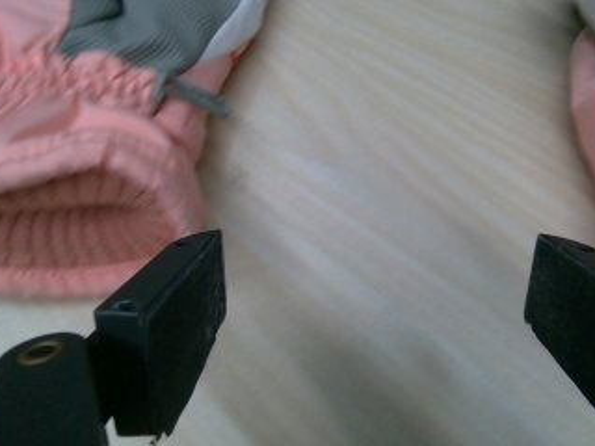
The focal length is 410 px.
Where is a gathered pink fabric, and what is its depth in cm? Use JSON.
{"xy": [71, 196], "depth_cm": 11.1}
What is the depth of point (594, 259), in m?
0.078
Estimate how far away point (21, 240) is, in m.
0.122
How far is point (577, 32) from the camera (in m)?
0.208
